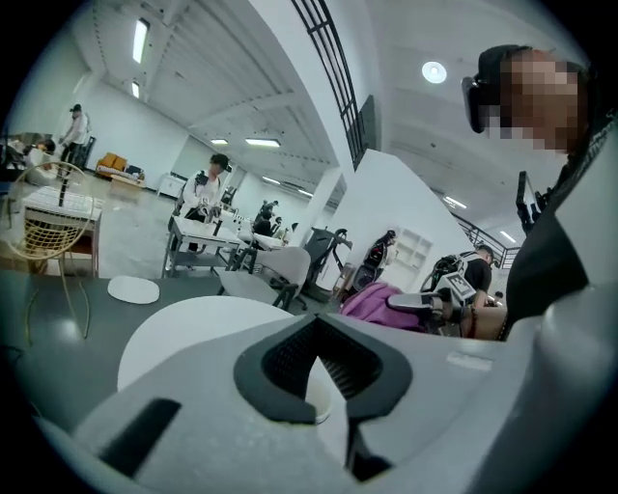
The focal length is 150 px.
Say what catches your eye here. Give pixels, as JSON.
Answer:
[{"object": "cloth", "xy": [372, 301]}]

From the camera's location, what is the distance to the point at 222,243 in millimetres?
1292

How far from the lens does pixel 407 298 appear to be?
22.0 cm

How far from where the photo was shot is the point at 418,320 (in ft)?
0.67

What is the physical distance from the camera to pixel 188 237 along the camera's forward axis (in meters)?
1.03

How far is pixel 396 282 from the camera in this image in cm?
325.3

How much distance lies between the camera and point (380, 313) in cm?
22.4

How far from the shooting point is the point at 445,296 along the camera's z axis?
0.21m

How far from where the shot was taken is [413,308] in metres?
0.21
